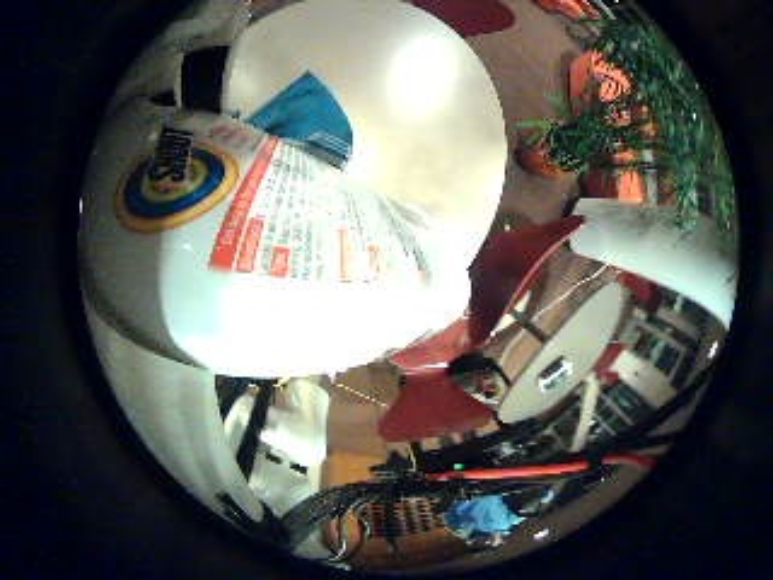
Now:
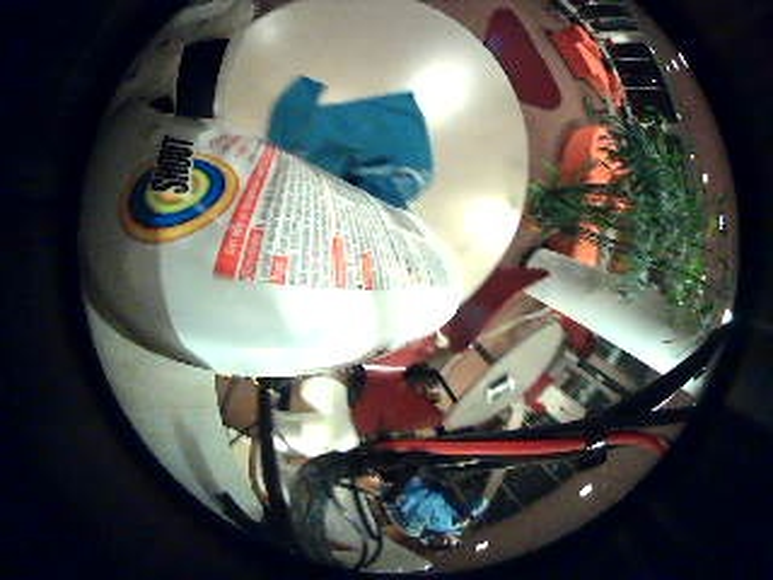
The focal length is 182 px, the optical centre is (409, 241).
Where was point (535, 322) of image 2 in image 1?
[594, 284]
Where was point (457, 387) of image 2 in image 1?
[522, 371]
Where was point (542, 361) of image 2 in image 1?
[606, 328]
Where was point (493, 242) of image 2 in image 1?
[478, 192]
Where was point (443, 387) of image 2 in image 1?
[500, 377]
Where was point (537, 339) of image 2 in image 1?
[592, 306]
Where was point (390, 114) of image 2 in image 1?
[293, 103]
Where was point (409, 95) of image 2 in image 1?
[309, 76]
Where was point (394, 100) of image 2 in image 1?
[295, 88]
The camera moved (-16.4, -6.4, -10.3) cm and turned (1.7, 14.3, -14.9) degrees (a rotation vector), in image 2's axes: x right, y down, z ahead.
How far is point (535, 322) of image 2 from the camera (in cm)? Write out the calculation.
In image 1: (594, 284)
Lens distortion: too large to triangulate
Estimated depth ~ 197.7 cm
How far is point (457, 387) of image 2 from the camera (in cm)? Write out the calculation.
In image 1: (522, 371)
Lens distortion: too large to triangulate
Estimated depth ~ 199.6 cm
